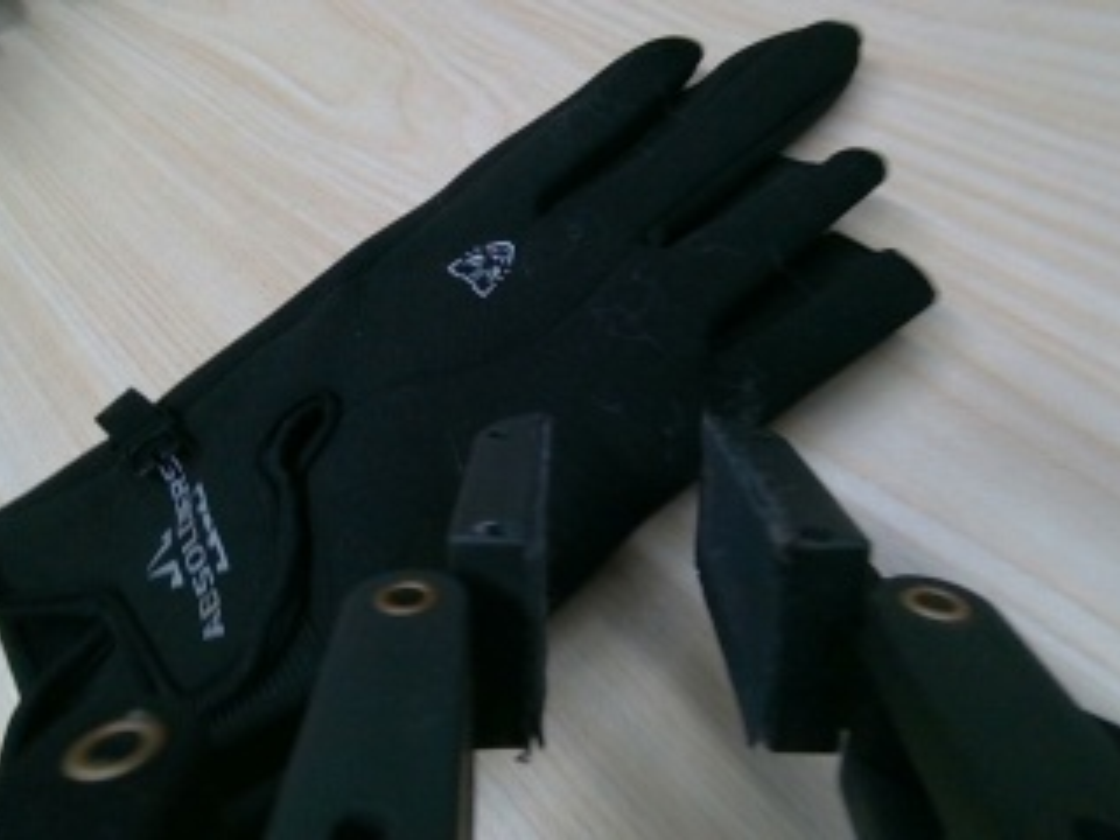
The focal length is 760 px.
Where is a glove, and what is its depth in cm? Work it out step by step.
Position in the image: (617, 288)
Edges: (4, 750), (793, 162)
Size in pixels = sqrt((793 - 4)^2 + (750 - 162)^2) = 984 px
Actual size ≈ 18.4 cm
Depth = focal length * actual size / size in pixels = 760 * 18.4 / 984 = 14.2 cm
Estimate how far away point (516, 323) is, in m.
0.16
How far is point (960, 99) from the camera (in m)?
0.17
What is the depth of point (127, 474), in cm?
15.7
